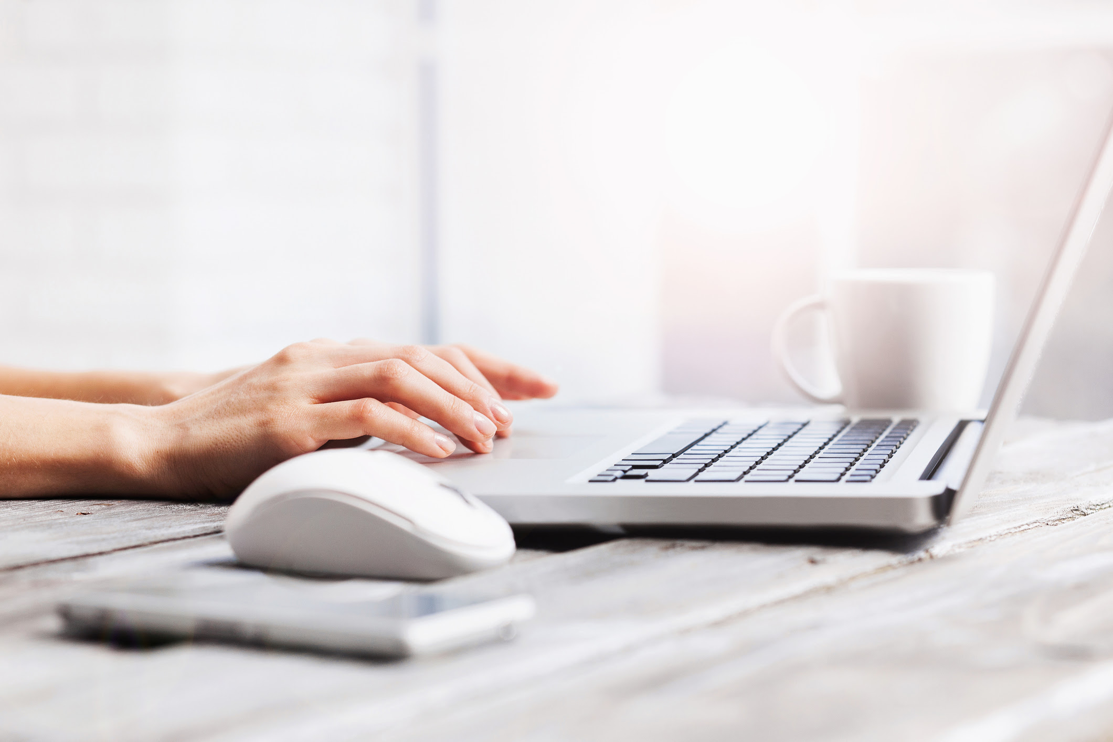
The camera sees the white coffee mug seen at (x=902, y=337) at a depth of 83.7 cm.
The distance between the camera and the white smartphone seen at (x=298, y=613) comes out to 45.9 cm.
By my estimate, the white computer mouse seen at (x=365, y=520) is 51.6 cm from the camera.
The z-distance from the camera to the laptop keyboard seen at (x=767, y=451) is 64.9 cm.
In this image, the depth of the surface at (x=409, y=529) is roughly 51.3 cm.
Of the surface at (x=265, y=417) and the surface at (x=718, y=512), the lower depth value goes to the surface at (x=718, y=512).
